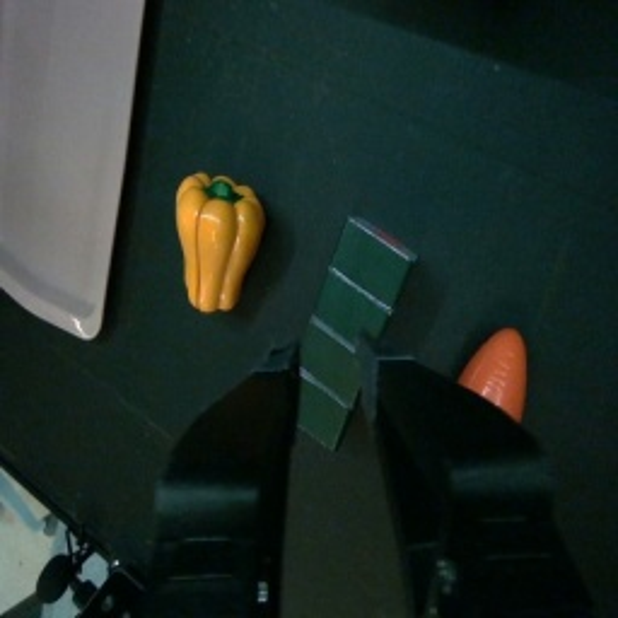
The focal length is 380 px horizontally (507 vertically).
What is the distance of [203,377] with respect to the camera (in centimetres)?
27.2

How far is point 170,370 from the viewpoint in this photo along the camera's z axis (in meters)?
0.280

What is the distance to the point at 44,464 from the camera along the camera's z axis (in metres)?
0.341

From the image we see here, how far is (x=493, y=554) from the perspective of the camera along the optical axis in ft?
0.221

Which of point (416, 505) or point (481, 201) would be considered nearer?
point (416, 505)

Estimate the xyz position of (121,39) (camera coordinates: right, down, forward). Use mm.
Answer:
(-129, -137, 256)

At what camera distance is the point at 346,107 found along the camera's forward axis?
220 mm

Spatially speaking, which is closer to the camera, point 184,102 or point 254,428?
point 254,428

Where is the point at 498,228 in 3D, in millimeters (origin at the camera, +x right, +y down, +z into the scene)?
(100, -32, 202)

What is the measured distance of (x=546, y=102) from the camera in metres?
0.189

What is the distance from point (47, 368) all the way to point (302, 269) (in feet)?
0.812

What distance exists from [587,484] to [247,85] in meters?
0.260

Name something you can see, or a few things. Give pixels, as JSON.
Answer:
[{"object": "sushi roll", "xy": [358, 327]}]

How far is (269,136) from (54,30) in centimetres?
18.1

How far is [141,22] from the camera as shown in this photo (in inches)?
9.85

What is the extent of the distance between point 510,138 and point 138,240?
0.246 meters

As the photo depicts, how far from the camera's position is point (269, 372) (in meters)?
0.112

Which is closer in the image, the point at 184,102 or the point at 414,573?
the point at 414,573
